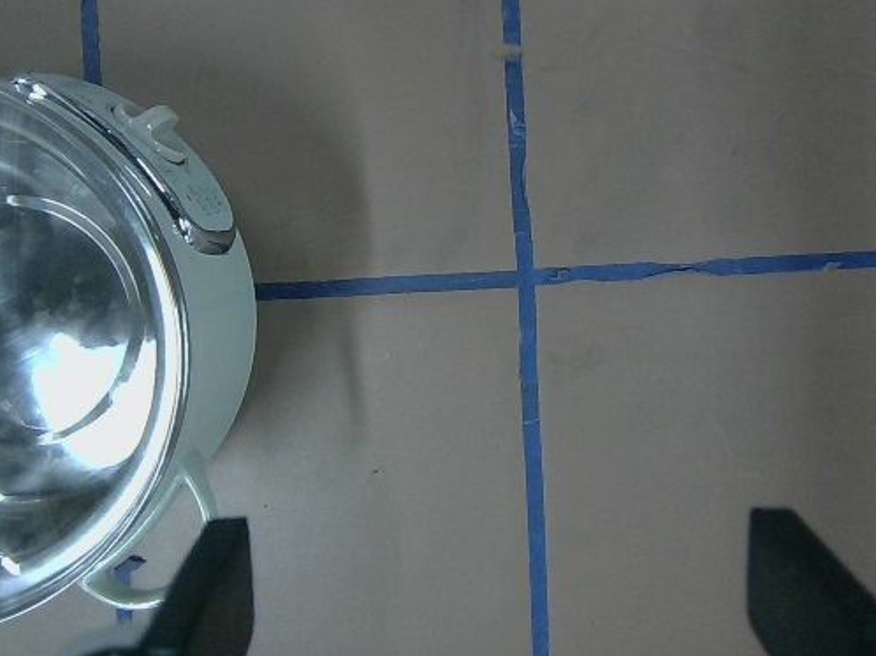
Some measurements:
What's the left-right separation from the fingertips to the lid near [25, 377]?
Left: 0.230 meters.
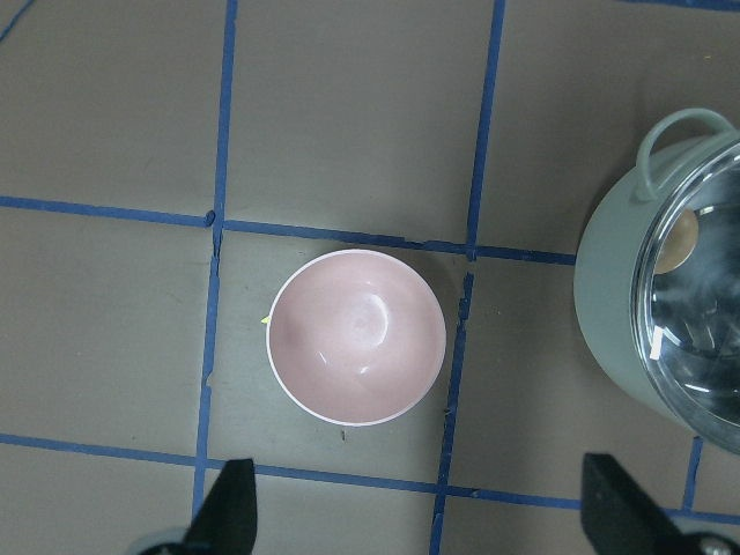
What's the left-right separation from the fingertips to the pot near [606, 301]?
Right: 0.169 meters.
